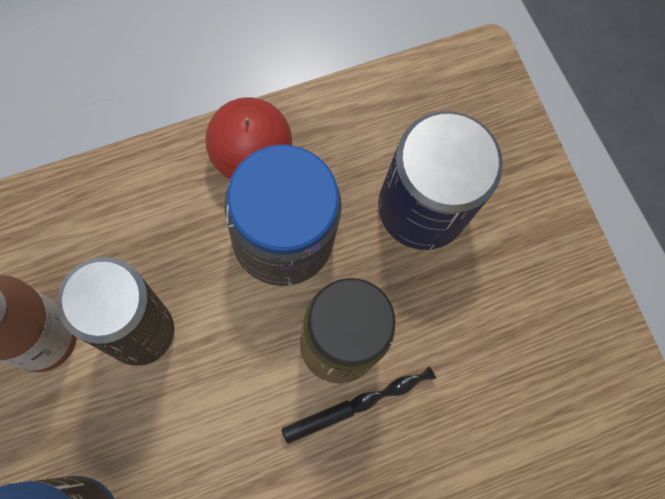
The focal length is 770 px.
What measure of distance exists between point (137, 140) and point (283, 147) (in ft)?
0.545

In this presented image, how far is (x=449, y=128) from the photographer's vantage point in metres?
0.531

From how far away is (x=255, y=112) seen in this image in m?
0.578

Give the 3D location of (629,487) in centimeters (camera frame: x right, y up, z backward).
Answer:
(22.6, -18.2, -58.6)

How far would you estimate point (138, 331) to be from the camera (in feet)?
1.563

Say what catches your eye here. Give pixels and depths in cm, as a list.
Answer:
- jar (346, 329): 48.3 cm
- can (438, 179): 52.1 cm

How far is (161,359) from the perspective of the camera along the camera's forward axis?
1.927 feet

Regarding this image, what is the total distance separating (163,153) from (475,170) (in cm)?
25.8

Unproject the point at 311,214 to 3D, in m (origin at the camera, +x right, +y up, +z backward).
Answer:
(-0.014, 0.023, -0.514)

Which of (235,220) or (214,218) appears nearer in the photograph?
(235,220)

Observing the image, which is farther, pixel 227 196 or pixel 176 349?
pixel 176 349

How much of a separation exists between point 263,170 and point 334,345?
12.8cm

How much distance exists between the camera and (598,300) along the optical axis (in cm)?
62.2

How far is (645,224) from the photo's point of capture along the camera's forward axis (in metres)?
0.644

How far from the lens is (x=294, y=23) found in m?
0.669

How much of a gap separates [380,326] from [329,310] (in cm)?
3.4

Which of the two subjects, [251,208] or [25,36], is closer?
[251,208]

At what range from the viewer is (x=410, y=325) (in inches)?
23.88
